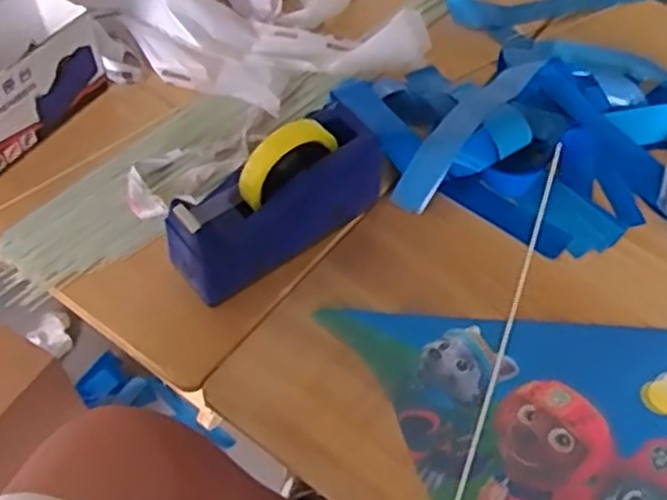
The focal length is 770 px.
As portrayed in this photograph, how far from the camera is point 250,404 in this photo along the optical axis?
0.662 m

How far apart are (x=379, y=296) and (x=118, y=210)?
26.9cm

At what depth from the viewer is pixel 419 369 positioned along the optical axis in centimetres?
68.1

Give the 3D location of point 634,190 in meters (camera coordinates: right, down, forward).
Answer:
(0.319, -0.063, 0.802)

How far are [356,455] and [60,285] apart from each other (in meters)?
0.314

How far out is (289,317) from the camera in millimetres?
705

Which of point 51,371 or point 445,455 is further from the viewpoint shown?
point 51,371

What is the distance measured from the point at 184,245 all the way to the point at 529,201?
35.1 centimetres

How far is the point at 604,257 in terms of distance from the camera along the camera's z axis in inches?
29.76

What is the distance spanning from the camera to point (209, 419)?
113.9 cm

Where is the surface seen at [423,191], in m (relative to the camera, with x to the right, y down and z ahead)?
(0.091, -0.059, 0.775)

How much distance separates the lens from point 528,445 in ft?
2.107

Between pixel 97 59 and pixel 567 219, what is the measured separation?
1.686 feet

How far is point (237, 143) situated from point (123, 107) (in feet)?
0.515

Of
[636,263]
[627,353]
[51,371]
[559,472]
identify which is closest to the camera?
[559,472]

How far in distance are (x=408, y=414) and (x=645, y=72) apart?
1.679 feet

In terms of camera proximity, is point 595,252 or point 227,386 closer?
point 227,386

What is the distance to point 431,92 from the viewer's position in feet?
2.740

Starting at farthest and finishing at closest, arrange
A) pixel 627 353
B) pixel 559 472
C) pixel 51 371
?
1. pixel 51 371
2. pixel 627 353
3. pixel 559 472

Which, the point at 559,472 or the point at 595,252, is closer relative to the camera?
the point at 559,472

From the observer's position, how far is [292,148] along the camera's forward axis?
0.669m

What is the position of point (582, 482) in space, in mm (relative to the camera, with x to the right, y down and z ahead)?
(206, 192, 624)

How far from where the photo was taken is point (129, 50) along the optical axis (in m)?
0.879
